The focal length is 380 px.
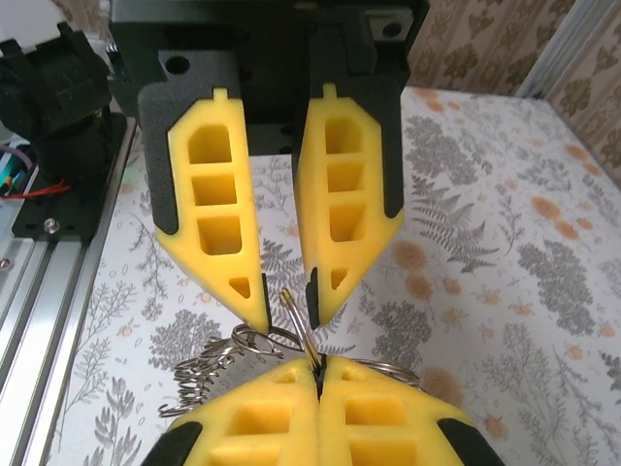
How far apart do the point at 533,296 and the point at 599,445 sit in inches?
5.77

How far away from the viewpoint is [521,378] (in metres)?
0.358

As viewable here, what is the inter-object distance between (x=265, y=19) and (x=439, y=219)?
1.334 ft

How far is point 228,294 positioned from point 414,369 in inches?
11.55

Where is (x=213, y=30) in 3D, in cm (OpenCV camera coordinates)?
(-2.7, -5.6, 10.4)

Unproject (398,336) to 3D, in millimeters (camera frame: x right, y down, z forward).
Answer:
(82, 100, 364)

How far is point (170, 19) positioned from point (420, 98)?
0.614 m

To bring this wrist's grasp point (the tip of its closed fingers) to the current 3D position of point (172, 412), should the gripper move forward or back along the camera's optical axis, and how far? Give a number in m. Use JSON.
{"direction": "forward", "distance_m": 0.183}

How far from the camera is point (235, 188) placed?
0.099 meters

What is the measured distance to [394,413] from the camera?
0.231 feet

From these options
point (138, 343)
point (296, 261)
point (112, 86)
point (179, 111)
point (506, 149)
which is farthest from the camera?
point (506, 149)

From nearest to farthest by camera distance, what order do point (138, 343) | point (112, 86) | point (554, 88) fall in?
point (112, 86) < point (138, 343) < point (554, 88)

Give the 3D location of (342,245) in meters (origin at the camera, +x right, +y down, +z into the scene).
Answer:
(0.008, 0.003, 0.105)

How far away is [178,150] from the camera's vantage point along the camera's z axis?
3.80 inches

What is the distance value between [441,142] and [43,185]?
519 millimetres

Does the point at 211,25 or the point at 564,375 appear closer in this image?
the point at 211,25

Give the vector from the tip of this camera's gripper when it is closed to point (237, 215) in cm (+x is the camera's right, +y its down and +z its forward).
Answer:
(-2.1, -4.0, 0.6)

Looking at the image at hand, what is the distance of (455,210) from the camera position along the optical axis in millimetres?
486

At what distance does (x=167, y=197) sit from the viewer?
96 mm

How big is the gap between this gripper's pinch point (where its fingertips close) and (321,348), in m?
0.261

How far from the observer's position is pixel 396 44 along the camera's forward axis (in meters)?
0.129

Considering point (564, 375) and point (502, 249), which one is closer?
point (564, 375)

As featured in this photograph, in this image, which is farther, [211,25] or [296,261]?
[296,261]

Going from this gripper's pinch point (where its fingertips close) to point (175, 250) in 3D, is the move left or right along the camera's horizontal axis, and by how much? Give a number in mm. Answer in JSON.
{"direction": "left", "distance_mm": 36}

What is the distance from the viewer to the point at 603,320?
0.415 meters

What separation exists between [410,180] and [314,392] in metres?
0.467

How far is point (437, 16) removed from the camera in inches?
25.56
